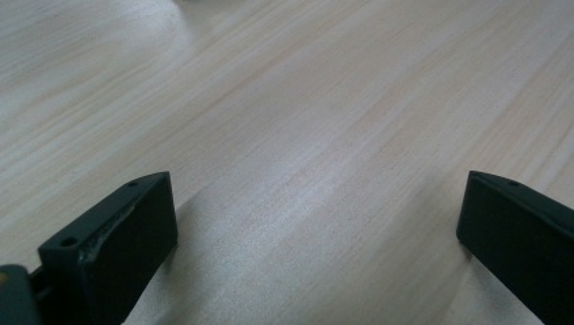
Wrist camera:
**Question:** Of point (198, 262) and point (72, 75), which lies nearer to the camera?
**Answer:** point (198, 262)

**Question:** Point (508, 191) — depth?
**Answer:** Roughly 7.3 centimetres.

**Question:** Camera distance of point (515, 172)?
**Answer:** Somewhere near 12.9 centimetres.

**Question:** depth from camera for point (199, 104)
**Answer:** About 14.9 centimetres from the camera.

